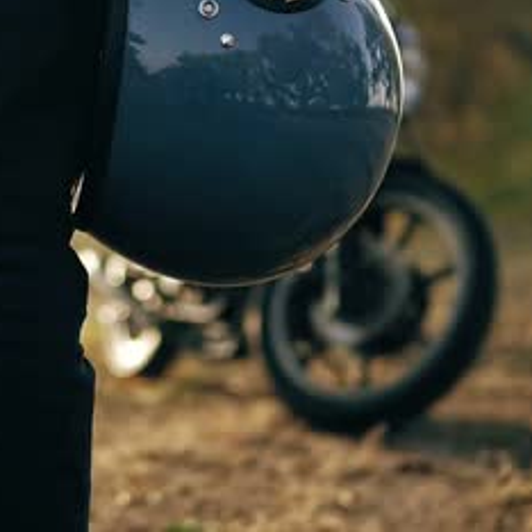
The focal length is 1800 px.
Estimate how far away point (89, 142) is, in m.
2.675
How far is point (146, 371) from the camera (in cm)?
531.8
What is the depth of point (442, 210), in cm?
425.5
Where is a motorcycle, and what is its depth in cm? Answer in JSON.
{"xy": [330, 305], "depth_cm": 443.1}
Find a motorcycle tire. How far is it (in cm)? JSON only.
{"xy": [433, 360], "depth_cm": 410.7}
